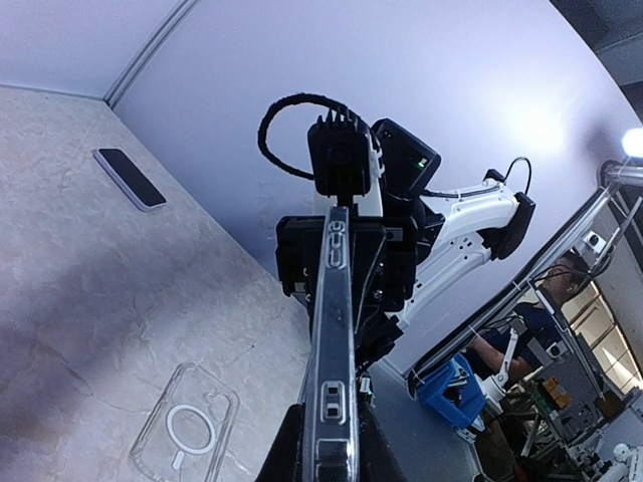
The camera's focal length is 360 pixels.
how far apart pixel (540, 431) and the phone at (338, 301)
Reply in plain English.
Approximately 167.4 in.
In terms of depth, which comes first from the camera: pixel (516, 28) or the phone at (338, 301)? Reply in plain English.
That would be the phone at (338, 301).
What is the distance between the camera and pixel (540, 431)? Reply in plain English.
Approximately 117.4 in.
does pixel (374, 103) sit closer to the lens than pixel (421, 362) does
yes
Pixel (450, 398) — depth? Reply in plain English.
Roughly 30.7 in from the viewpoint.
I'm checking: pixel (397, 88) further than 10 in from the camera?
yes
